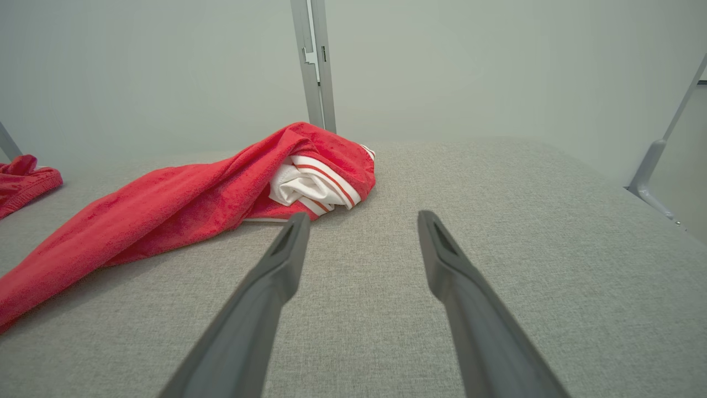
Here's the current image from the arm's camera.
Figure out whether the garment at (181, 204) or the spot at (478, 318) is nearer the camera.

the spot at (478, 318)

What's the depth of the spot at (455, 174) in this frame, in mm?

357 mm

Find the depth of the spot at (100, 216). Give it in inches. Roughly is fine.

10 in

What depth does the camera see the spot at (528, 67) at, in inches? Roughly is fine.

26 in

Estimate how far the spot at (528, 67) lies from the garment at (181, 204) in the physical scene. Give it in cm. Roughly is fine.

79 cm

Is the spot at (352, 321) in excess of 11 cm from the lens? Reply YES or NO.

YES

